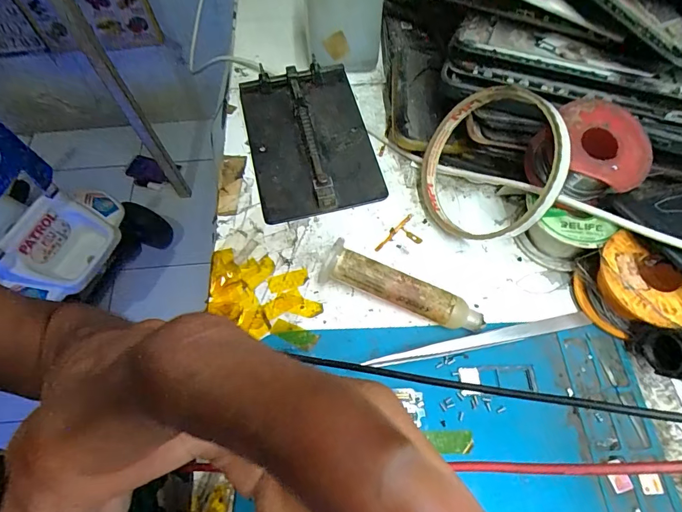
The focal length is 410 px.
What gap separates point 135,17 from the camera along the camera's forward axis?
134.3 cm

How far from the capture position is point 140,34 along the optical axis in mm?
1385

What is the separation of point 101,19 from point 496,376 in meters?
1.697

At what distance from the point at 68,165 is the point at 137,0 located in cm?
67.6

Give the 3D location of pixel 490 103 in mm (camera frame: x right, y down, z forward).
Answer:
(85, -87, 232)

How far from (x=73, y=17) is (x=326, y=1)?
91.4 centimetres

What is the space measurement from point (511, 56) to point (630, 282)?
133 mm

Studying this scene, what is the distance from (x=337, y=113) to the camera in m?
0.288

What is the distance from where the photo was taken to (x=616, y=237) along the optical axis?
0.209 m

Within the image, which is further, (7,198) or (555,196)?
(7,198)

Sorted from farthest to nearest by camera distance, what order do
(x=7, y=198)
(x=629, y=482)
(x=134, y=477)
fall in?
(x=7, y=198)
(x=629, y=482)
(x=134, y=477)

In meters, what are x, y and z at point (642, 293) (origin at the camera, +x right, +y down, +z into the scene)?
(0.144, 0.018, 0.195)

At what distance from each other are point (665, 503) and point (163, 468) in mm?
218

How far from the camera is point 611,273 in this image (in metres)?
0.199

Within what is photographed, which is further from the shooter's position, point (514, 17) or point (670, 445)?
point (514, 17)

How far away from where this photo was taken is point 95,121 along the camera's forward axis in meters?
1.629

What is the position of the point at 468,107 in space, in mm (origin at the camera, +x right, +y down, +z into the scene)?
(73, -85, 233)

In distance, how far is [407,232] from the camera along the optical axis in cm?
24.8

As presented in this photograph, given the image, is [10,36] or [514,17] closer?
[514,17]

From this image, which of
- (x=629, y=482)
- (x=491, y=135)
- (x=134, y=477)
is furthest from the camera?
(x=491, y=135)

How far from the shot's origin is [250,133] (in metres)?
0.286

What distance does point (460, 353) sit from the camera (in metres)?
0.209

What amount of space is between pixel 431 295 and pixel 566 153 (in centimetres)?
9.4
